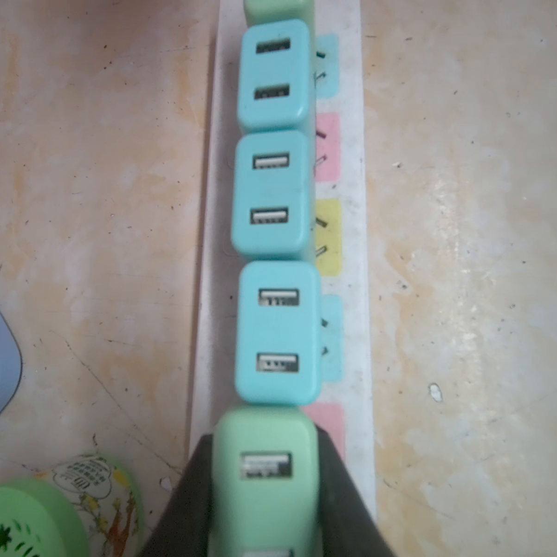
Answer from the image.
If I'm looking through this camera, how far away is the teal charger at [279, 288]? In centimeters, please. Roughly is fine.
9cm or so.

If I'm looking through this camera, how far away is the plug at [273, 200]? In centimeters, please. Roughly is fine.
10cm or so.

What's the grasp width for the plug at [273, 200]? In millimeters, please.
I'd estimate 26mm.

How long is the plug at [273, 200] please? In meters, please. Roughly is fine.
That's around 0.04m.

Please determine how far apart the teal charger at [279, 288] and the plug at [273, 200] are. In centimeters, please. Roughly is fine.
About 3cm.

